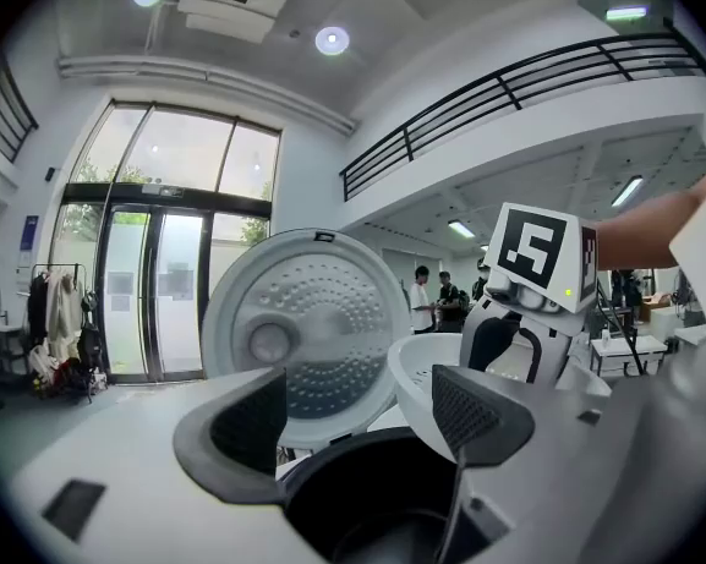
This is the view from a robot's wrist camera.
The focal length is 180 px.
[request] The point at x=378, y=240 closer than 2 metres to the lens?
[a] Yes
[b] No
[reply] [b] No
[request] How much distance separates the camera from the point at x=365, y=120?
[a] 0.88 metres
[b] 3.72 metres
[c] 7.63 metres
[d] 1.81 metres
[reply] [b] 3.72 metres
[request] Which is more close to camera, the point at x=274, y=195 or the point at x=395, y=219?
[a] the point at x=395, y=219
[b] the point at x=274, y=195
[reply] [b] the point at x=274, y=195
[request] Find the distance between the point at x=474, y=207 and the camera.
[a] 2.16 metres
[b] 3.22 metres
[c] 4.81 metres
[reply] [b] 3.22 metres
[request] depth from camera for the point at x=241, y=226
[a] 1.54 metres
[b] 0.39 metres
[c] 0.77 metres
[d] 3.08 metres
[reply] [d] 3.08 metres
